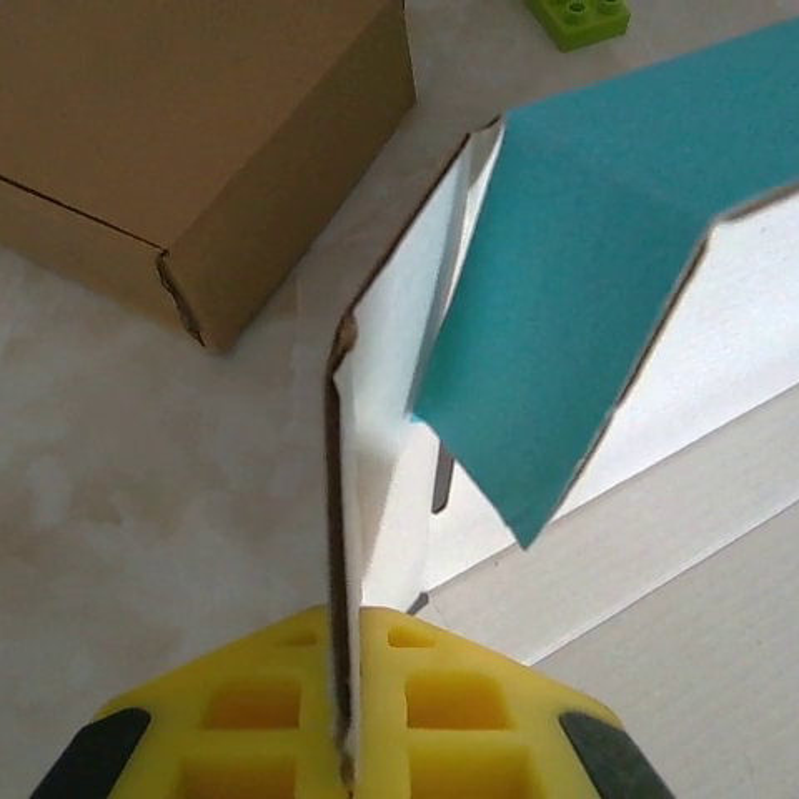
Q: Which side edge of the frame is the box located at x=162, y=150 closest to: right or left?
A: left
Q: Would it be wrong to say the gripper is to the left of the green brick located at x=576, y=29 in the wrist camera image?
A: no
